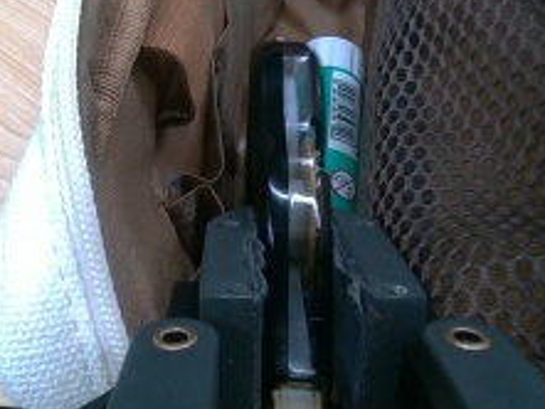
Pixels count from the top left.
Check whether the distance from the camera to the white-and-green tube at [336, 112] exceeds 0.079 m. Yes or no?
yes
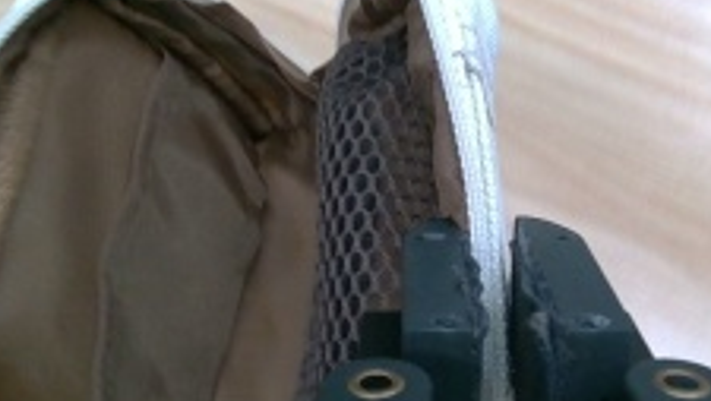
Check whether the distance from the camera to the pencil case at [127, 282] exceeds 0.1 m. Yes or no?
yes
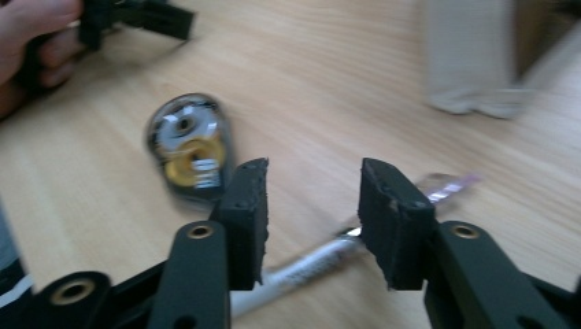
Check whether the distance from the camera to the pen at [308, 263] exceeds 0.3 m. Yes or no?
no
